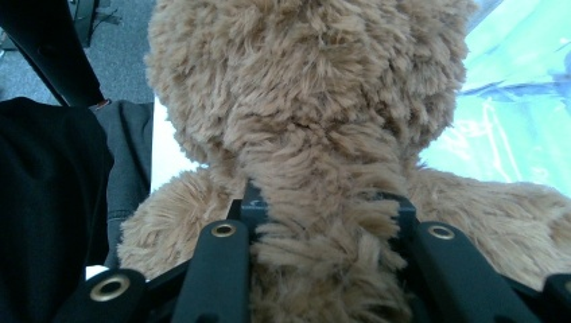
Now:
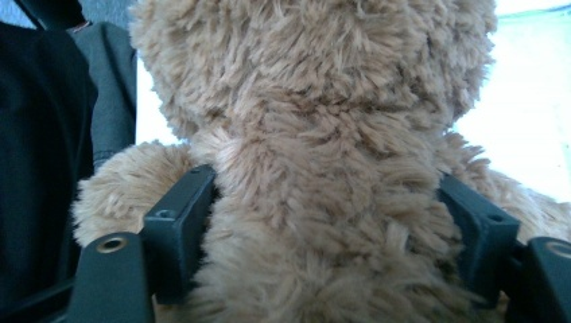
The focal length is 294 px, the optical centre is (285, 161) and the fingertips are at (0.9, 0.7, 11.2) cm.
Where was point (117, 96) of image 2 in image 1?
[130, 163]
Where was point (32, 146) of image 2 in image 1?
[58, 210]
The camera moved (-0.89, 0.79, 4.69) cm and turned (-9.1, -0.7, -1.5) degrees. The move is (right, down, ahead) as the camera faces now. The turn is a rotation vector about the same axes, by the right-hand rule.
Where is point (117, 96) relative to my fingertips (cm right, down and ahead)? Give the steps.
Match in image 1: (130, 163)
Lens distortion: small
Without the rotation = (130, 163) rotated by (9.1, 0.7, 1.5) degrees = (133, 112)
Disparity in x = 133 − 117 = 16 px
Pixels from centre = 133 − 285 = -152 px
Depth = (focal length × move right − pixels from centre × move ahead) ÷ disparity = (294 × (-0.89) − (-152) × 4.69) ÷ 16 = (-261.66 − (-712.88)) ÷ 16 = 451.22 ÷ 16 = 28.2 cm
Right of the camera = (x − centre x) × depth ÷ focal length = (117 − 285) × 28.2 ÷ 294 = -16.1 cm
Down from the camera = (y − centre y) × depth ÷ focal length = (96 − 161) × 28.2 ÷ 294 = -6.2 cm
From the fingertips = (right, down, depth) − fingertips = (-16.1, -6.2, 28.2) − (0.9, 0.7, 11.2) = (-17.0, -6.9, 17.0) cm
Between the fingers? no
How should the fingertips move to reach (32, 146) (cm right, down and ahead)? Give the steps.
Match in image 1: (58, 210)
Lens distortion: small
Without the rotation = (58, 210) rotated by (9.1, 0.7, 1.5) degrees = (66, 157)
Disparity in x = 66 − 32 = 34 px
Pixels from centre = 66 − 285 = -219 px
Depth = (focal length × move right − pixels from centre × move ahead) ÷ disparity = (294 × (-0.89) − (-219) × 4.69) ÷ 34 = (-261.66 − (-1027.11)) ÷ 34 = 765.45 ÷ 34 = 22.5 cm
Right of the camera ≈ -19.5 cm
Down from the camera ≈ -1.2 cm
From the fingertips = (right, down, depth) − fingertips = (-19.5, -1.2, 22.5) − (0.9, 0.7, 11.2) = (-20.4, -1.9, 11.3) cm
Between the fingers? no
